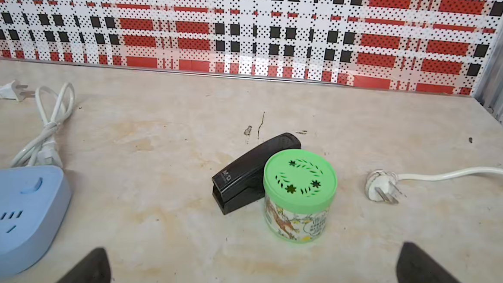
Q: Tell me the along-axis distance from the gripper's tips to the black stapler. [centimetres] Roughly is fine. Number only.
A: 16
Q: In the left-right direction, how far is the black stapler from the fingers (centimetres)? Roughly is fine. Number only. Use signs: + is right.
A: -1
